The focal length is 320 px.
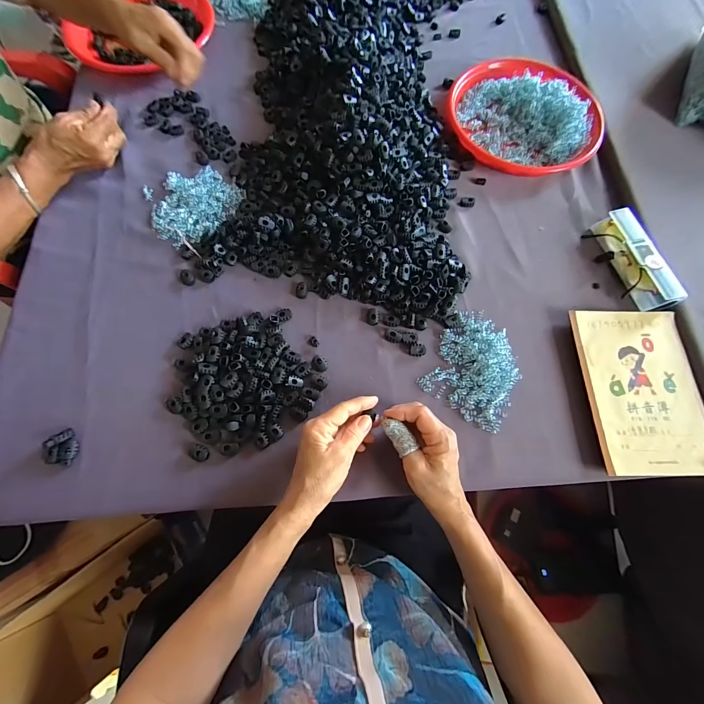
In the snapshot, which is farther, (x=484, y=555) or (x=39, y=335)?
(x=39, y=335)

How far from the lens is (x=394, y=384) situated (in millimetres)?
413

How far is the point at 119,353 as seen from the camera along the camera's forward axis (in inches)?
16.59

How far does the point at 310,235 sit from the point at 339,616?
1.428ft

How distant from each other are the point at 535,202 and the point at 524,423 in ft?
1.164

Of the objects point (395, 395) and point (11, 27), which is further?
point (11, 27)

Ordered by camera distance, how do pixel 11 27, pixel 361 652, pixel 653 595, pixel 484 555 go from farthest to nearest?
pixel 11 27, pixel 653 595, pixel 484 555, pixel 361 652

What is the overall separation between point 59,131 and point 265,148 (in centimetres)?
27.4

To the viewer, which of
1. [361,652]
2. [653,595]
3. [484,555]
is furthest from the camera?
[653,595]

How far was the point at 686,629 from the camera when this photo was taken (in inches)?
18.31

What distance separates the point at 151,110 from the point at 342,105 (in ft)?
1.165

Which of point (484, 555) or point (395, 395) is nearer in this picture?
point (484, 555)

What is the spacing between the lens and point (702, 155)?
54.9 centimetres

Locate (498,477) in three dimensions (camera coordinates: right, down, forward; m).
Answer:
(0.175, 0.150, 0.386)

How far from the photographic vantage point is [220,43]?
0.623 m

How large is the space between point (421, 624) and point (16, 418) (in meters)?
0.505

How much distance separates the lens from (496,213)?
0.506m

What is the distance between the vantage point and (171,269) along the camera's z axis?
0.458m

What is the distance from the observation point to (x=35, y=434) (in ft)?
1.258

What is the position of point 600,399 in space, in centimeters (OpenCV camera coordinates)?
(31.1, 5.9, 40.3)

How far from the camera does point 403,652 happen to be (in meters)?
0.261

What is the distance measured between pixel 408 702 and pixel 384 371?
292mm

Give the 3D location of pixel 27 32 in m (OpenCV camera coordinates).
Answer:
(-0.869, -0.856, 0.863)
